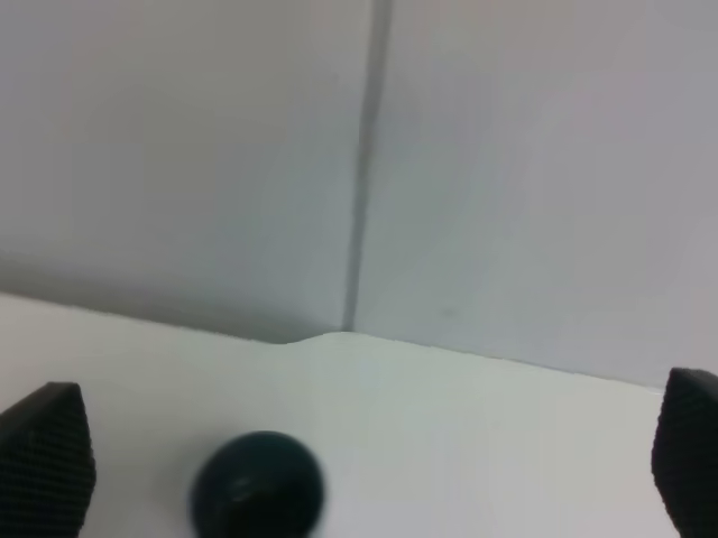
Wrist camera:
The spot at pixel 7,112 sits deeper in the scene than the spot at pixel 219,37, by seven centimetres.
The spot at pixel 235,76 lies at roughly thirty-nine centimetres from the camera.
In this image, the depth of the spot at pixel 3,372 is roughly fifty centimetres.
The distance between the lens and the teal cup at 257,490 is thirty-eight centimetres.
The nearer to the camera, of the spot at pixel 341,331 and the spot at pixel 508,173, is the spot at pixel 508,173.
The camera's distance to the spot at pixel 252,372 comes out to fifty-two centimetres.
